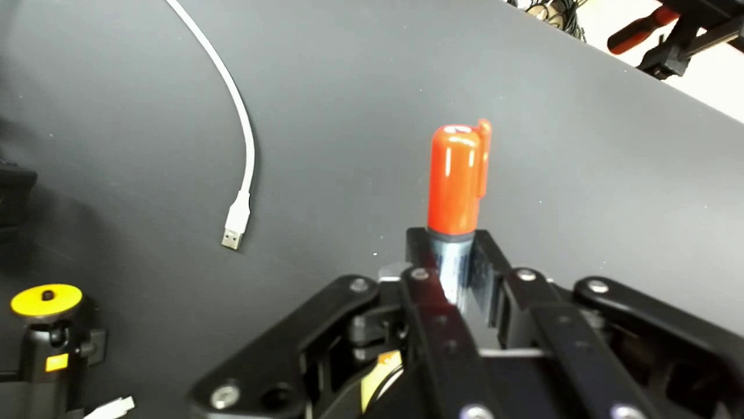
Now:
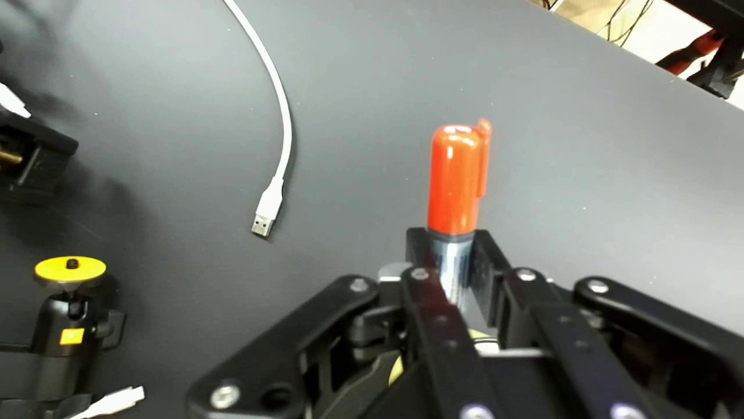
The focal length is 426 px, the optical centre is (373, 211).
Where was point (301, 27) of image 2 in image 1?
[255, 31]
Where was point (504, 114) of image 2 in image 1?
[464, 113]
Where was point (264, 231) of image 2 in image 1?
[234, 245]
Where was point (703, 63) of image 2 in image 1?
[661, 37]
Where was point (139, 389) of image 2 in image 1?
[129, 398]
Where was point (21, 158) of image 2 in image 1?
out of view
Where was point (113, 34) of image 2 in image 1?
[57, 47]
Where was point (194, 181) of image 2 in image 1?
[160, 198]
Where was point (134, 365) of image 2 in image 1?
[122, 376]
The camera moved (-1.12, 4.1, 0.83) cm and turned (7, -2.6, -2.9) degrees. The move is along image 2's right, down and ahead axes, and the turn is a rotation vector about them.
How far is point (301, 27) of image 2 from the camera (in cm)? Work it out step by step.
Same point in image 1: (255, 31)
Lens distortion: small
Corrected for the turn = (255, 31) rotated by (-7, 2.6, 2.9) degrees = (288, 86)
Disparity in y = 86 - 27 = 59 px
Pixels from centre = 86 - 211 = -125 px
Depth = (focal length * move down - pixels from centre * move ahead) / disparity = (426 * 4.1 - (-125) * 0.83) / 59 = (1746.6 - (-103.75)) / 59 = 1850.35 / 59 = 31.4 cm
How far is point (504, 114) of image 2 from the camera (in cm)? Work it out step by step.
Same point in image 1: (464, 113)
Lens distortion: small
Corrected for the turn = (464, 113) rotated by (-7, 2.6, 2.9) degrees = (486, 171)
Disparity in y = 171 - 114 = 57 px
Pixels from centre = 171 - 211 = -40 px
Depth = (focal length * move down - pixels from centre * move ahead) / disparity = (426 * 4.1 - (-40) * 0.83) / 57 = (1746.6 - (-33.2)) / 57 = 1779.8 / 57 = 31.2 cm
